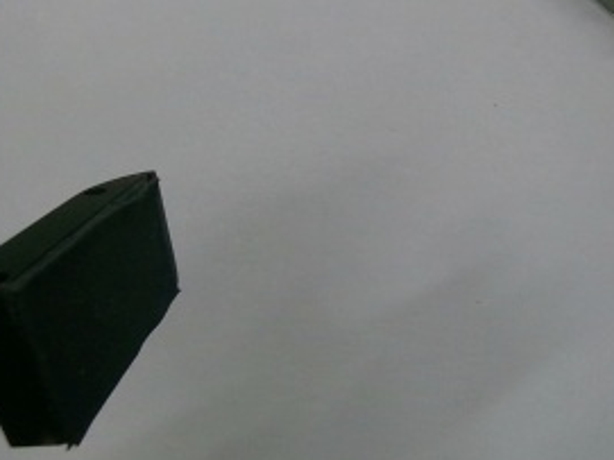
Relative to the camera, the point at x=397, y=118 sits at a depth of 0.212 m.
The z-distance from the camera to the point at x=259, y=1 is 0.261 m.
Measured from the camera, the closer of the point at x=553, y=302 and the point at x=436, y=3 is the point at x=553, y=302.
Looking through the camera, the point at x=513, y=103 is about 0.217 m away.
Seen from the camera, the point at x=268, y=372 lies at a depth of 0.153 m.
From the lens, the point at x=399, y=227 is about 0.181 m away.
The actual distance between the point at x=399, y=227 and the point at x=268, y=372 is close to 0.070 m.
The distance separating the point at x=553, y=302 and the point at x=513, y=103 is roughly 0.101 m.
